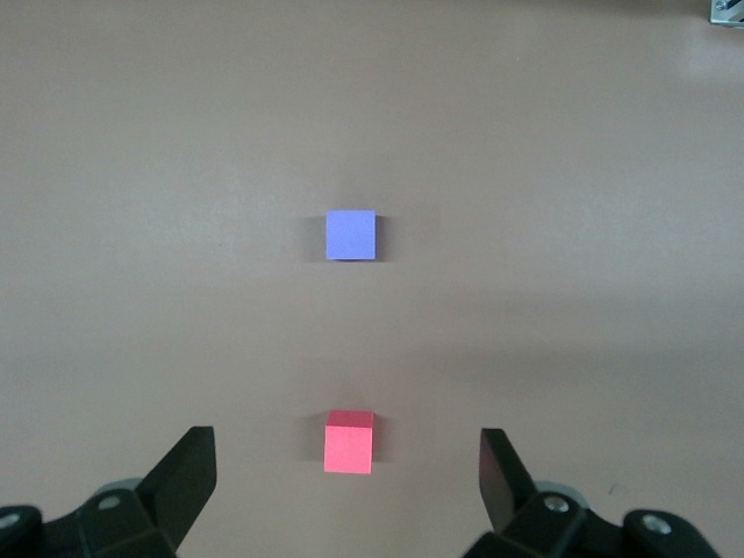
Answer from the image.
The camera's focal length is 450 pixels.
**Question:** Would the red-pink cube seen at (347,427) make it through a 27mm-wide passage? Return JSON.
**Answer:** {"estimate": false}

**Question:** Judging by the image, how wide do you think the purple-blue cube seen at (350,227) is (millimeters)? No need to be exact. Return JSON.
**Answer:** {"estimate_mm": 59}

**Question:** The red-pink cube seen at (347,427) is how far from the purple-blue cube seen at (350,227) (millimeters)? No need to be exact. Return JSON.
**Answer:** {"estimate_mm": 255}

